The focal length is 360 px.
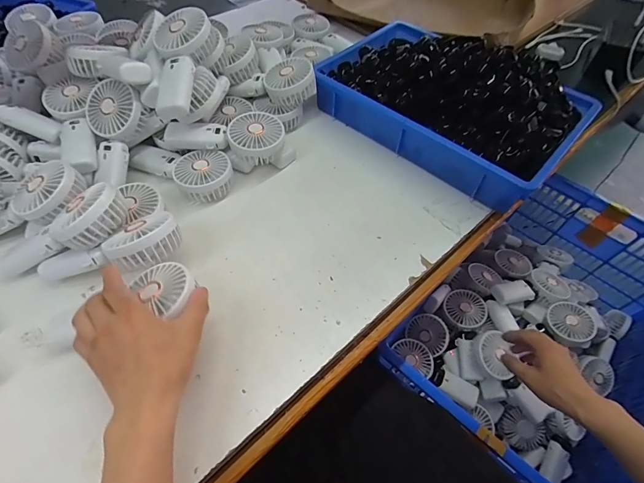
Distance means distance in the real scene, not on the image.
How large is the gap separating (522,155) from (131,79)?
1.923 ft

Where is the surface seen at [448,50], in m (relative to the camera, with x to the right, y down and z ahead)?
(0.244, -0.369, 0.691)

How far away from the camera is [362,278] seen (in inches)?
19.47

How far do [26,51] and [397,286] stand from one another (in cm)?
71.3

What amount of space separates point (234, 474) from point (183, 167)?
16.40 inches

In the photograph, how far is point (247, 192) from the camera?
0.578 metres

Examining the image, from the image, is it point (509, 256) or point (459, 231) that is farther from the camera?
point (509, 256)

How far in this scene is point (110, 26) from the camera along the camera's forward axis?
72.9 centimetres

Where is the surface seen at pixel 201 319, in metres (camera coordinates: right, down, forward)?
(-0.124, 0.081, 0.370)

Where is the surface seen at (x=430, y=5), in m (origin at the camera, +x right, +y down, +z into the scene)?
(0.308, -0.671, 1.020)

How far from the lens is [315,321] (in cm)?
45.3

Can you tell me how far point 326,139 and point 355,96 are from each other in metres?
0.090

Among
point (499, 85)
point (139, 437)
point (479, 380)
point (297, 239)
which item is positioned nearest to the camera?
point (139, 437)

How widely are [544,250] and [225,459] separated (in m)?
0.966

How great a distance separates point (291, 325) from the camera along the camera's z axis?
449mm

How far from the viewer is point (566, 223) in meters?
0.951

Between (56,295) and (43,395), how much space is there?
5.06 inches

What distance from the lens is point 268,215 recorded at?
0.556 meters

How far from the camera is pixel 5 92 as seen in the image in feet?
1.946

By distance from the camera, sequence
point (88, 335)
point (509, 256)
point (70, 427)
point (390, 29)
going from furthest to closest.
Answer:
point (509, 256) → point (390, 29) → point (70, 427) → point (88, 335)

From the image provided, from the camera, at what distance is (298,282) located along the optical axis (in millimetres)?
486

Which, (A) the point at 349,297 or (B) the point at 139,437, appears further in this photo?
(A) the point at 349,297
